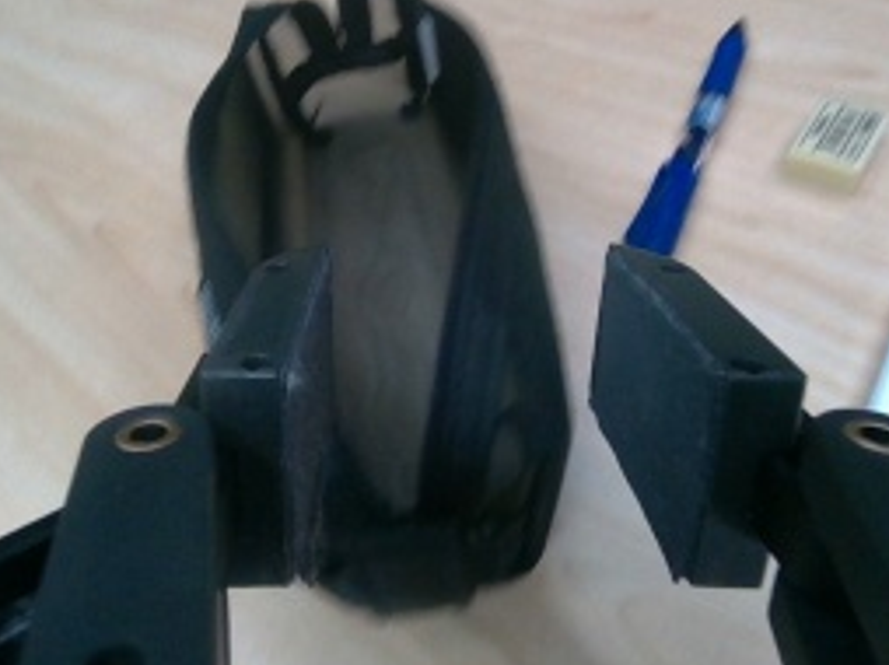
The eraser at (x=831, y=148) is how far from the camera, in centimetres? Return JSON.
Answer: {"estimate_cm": 24.6}
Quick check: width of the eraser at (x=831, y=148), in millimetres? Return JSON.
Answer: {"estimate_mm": 21}
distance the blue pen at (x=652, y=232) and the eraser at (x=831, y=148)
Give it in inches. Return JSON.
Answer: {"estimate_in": 2.6}
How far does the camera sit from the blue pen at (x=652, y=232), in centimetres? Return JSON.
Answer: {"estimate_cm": 24.1}
